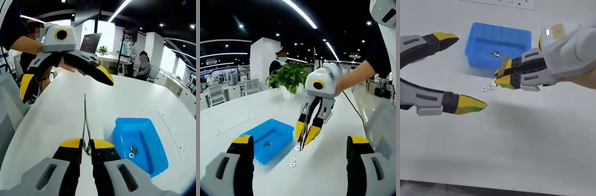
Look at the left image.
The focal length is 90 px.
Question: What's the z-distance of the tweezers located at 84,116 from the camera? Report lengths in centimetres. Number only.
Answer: 27.3

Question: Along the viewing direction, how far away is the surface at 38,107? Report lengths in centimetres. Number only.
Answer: 26.2

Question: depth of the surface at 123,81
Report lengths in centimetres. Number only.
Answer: 61.5

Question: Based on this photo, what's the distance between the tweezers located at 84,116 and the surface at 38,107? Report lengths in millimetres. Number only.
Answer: 179

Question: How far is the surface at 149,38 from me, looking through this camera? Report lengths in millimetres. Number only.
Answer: 2808

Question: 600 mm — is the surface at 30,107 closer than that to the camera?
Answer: yes

